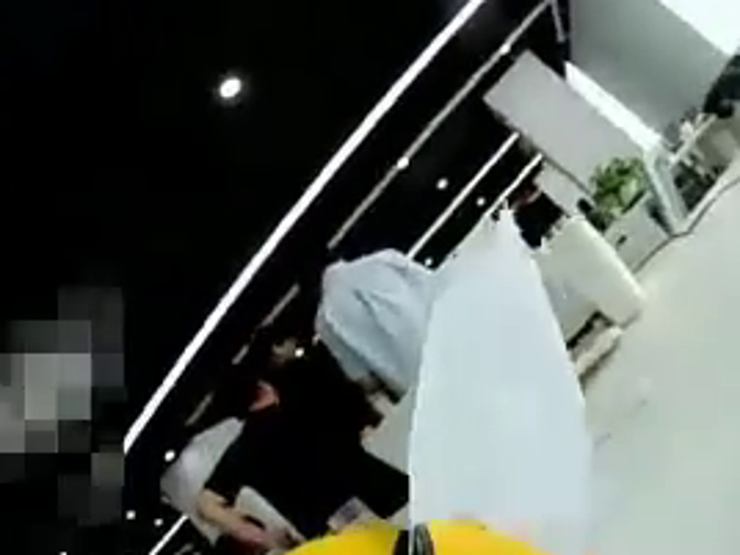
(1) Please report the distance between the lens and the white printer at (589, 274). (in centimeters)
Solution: The white printer at (589, 274) appears at a camera distance of 68.8 cm.
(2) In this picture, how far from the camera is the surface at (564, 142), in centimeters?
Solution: In this image, the depth of the surface at (564, 142) is roughly 528.7 cm.
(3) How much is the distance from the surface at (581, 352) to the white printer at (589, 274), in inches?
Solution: distance from the surface at (581, 352) to the white printer at (589, 274) is roughly 4.3 in
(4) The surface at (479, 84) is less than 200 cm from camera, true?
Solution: nope
